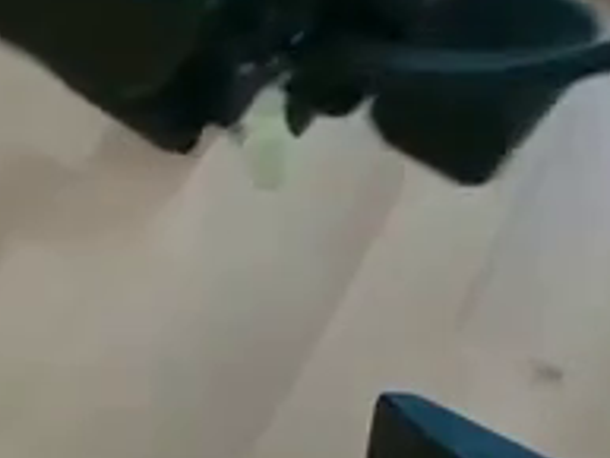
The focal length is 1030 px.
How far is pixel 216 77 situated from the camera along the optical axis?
0.264 m

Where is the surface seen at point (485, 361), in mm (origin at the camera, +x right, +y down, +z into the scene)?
(73, 57, 463)

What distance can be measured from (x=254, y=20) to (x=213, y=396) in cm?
20.4

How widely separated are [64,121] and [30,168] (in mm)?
37

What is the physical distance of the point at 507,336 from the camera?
0.474 m

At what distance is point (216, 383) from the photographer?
1.419 feet

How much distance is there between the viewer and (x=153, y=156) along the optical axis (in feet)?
1.678

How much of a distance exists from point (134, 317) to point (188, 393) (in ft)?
0.146

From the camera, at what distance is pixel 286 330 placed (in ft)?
1.495

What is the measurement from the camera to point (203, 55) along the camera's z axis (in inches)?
10.12

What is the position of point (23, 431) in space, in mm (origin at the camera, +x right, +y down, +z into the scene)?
(-114, 83, 402)

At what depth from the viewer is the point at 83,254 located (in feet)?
1.525

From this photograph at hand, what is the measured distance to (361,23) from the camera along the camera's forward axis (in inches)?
12.18

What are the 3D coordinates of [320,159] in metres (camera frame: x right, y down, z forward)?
(0.005, -0.034, 0.527)

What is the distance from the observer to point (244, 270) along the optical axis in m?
0.474

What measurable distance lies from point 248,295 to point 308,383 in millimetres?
51

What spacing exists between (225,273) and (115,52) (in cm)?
26.3
